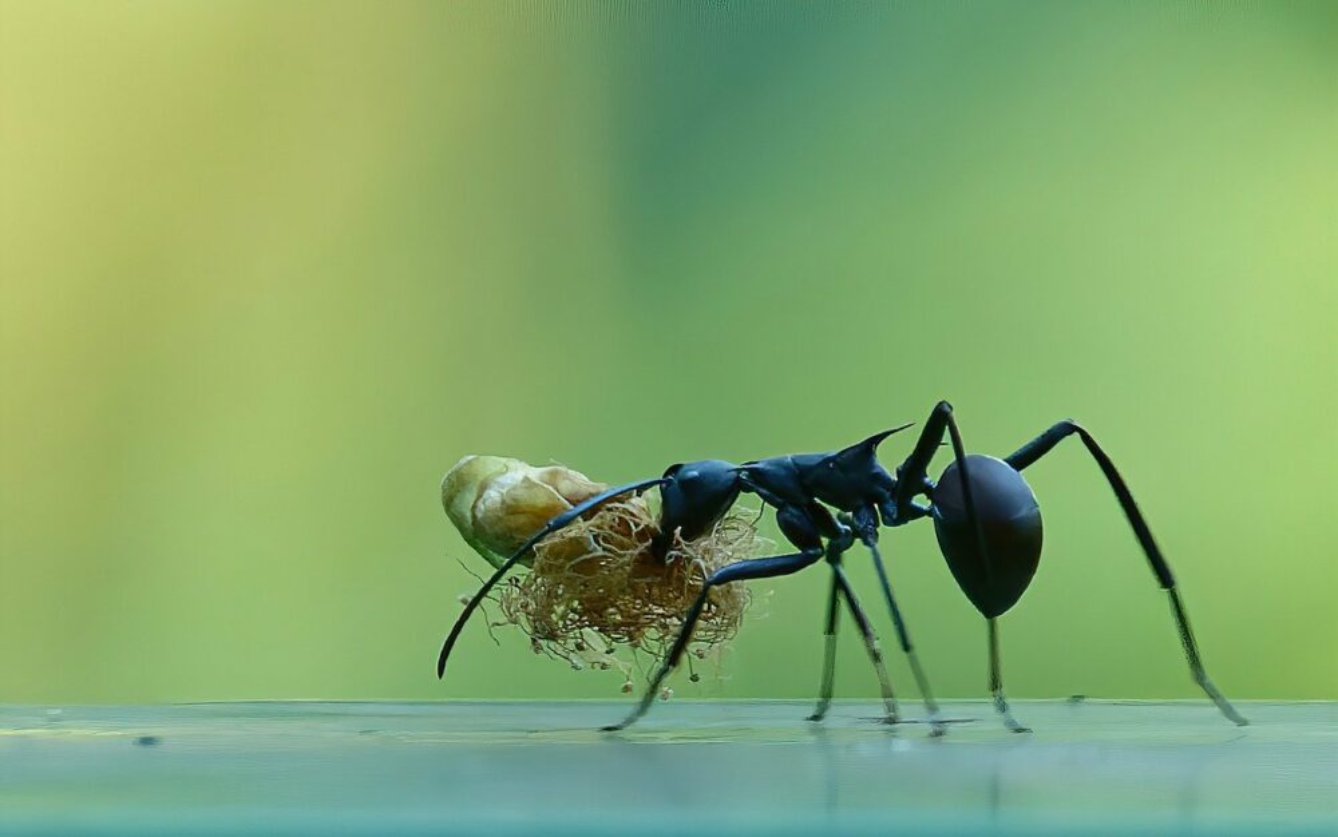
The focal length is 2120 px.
<question>How far does the black ant at column 859, row 502 lie from the point of view of this shot? In cm, please. Roughly is fine. Don't use digits.</question>
<answer>five centimetres</answer>
<question>how far away is the plant debris at column 597, row 566 from the camera in this shot
In cm, please. Roughly is fine. Don't use digits.</question>
<answer>five centimetres</answer>
